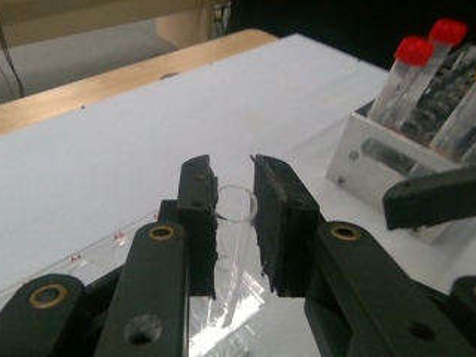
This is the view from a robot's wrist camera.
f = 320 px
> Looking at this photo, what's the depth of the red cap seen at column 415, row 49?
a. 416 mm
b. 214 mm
b.
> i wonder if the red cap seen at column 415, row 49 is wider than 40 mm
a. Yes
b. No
b.
